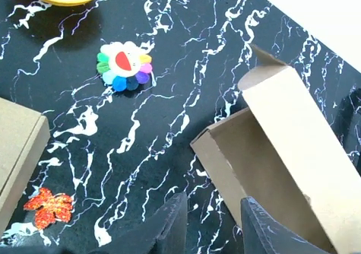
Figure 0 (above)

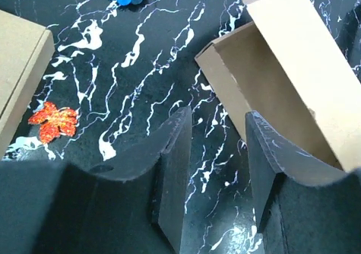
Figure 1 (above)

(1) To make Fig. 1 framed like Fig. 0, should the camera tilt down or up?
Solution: up
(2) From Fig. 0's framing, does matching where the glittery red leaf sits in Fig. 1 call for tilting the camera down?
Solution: yes
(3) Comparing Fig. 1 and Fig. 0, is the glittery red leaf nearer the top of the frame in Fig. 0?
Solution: no
